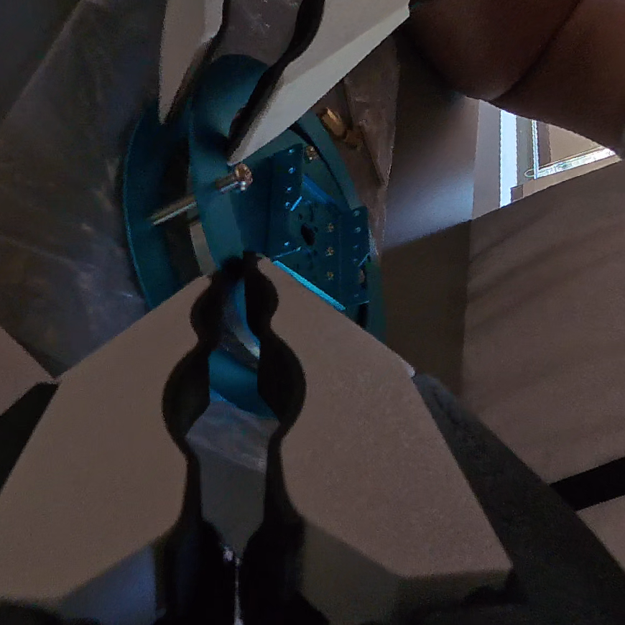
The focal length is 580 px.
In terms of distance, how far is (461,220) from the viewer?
44.2 centimetres

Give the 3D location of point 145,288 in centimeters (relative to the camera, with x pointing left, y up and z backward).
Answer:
(4.7, 0.6, -15.6)

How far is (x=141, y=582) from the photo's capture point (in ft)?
0.214

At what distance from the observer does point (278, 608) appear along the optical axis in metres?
0.165

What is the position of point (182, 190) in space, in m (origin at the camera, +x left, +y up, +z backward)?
(0.041, 0.037, -0.175)

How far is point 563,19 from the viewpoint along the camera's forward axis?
416 millimetres

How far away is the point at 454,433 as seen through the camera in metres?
0.088

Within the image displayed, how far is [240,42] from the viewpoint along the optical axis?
0.768 ft

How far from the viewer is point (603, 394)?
309 millimetres

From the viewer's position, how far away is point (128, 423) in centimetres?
8.3

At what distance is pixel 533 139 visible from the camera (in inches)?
125.32

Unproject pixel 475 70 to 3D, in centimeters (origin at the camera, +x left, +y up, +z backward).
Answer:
(-11.0, 16.9, -43.1)
